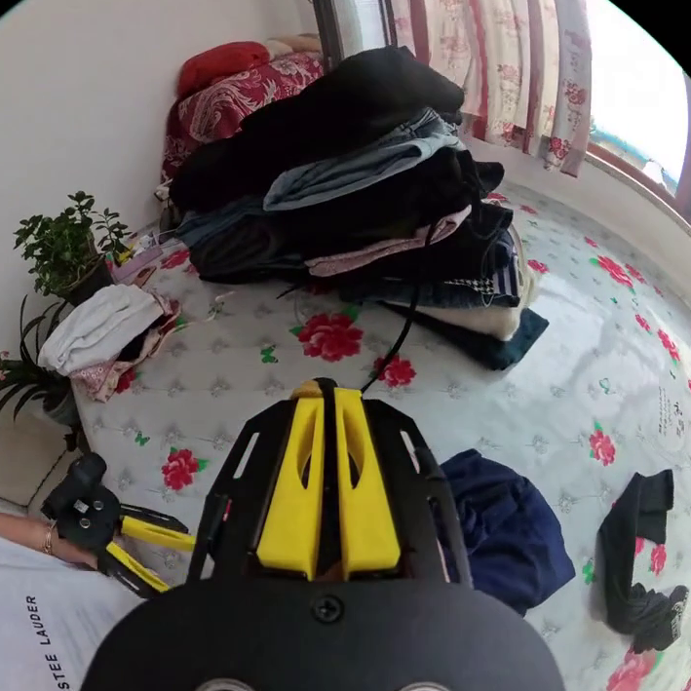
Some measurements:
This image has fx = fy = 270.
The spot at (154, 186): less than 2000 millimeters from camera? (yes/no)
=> Yes
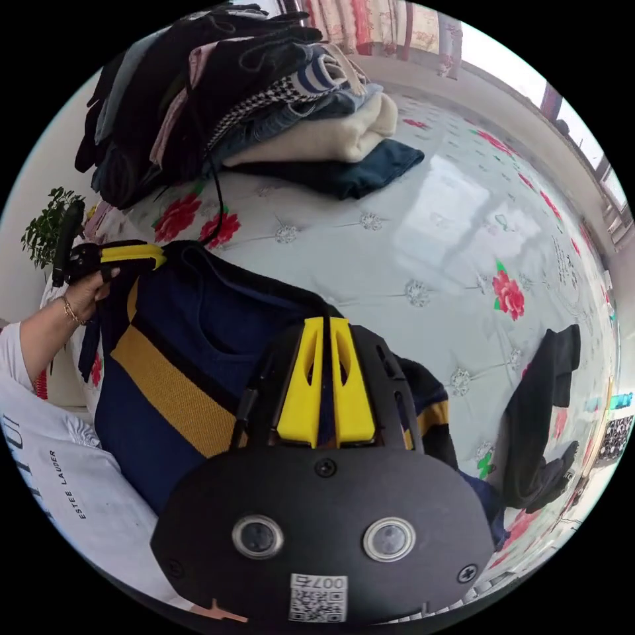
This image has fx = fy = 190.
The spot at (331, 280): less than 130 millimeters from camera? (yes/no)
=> No
